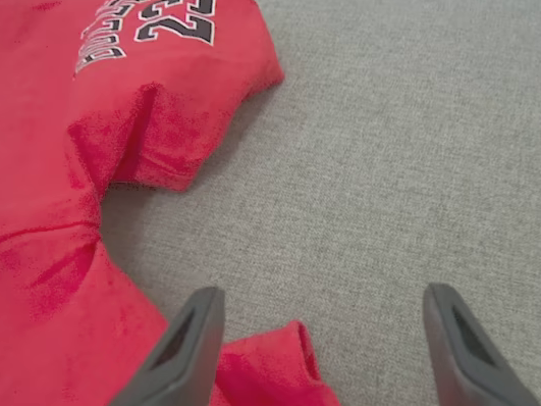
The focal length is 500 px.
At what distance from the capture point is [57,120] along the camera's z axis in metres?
0.215

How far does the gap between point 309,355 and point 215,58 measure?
123mm

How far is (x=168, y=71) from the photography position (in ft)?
0.644

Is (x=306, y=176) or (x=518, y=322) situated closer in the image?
(x=518, y=322)

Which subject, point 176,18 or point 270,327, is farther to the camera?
point 176,18

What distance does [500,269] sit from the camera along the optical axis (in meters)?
0.167

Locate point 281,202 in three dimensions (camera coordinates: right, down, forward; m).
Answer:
(0.005, 0.000, 0.202)

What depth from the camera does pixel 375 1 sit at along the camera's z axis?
29.2 cm

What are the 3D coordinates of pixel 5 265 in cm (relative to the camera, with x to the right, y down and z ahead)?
(-8.5, 2.1, 17.1)

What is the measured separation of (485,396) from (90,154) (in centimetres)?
15.3

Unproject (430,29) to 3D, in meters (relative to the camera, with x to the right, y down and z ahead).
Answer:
(0.083, -0.089, 0.266)

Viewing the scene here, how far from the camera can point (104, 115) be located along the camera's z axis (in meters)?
0.183

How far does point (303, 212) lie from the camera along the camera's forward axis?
0.198 metres

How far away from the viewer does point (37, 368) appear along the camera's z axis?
156 millimetres

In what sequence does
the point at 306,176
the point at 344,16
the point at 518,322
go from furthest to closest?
the point at 344,16 > the point at 306,176 > the point at 518,322

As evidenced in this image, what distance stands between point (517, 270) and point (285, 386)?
91mm

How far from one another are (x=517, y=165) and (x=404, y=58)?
8.4 cm

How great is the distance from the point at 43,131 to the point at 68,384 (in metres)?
0.106

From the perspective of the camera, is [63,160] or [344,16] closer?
[63,160]

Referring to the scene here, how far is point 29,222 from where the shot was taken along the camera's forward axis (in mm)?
173

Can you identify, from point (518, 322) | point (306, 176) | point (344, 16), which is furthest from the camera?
point (344, 16)

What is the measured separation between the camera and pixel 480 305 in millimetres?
160

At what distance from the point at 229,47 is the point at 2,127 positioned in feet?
0.315
